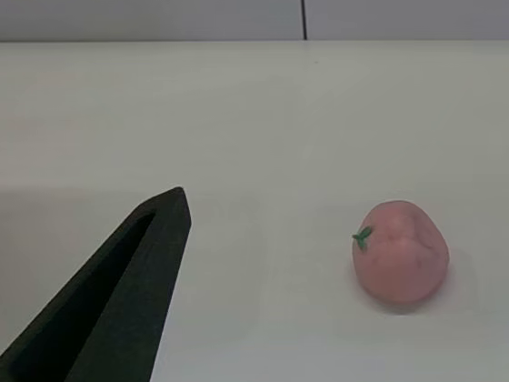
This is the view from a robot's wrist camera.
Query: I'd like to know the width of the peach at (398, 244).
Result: Close to 78 millimetres.
